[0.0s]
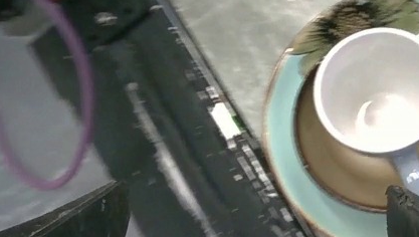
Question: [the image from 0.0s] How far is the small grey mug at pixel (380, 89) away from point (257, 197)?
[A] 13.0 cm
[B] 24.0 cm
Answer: [A]

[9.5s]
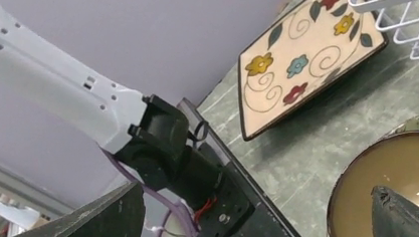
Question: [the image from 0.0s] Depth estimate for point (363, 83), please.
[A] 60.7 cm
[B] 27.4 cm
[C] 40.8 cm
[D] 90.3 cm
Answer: [B]

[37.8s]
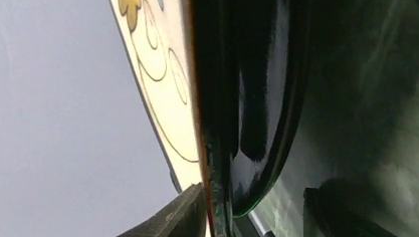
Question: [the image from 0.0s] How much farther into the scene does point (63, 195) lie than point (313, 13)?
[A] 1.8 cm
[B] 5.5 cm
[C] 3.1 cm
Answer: [B]

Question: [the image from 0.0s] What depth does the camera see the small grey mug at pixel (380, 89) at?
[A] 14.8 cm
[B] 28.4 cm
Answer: [B]

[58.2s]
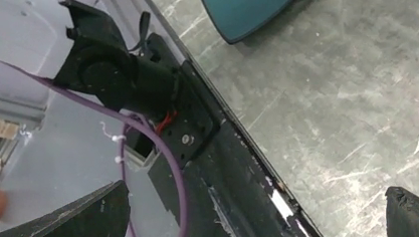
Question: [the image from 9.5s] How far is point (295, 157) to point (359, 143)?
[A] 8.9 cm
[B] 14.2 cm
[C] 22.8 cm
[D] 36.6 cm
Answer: [A]

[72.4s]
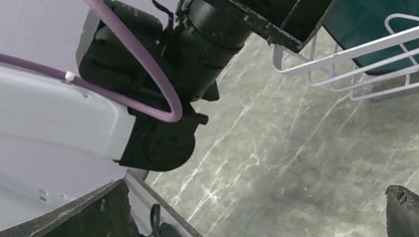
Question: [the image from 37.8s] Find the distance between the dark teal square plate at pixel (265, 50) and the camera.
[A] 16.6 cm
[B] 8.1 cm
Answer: [B]

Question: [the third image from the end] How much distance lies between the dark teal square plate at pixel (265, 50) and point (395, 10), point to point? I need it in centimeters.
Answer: 2.5 cm

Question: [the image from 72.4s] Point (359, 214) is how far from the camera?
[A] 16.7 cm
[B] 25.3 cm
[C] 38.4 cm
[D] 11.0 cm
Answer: [C]

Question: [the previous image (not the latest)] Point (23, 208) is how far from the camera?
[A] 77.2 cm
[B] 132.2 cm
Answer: [A]

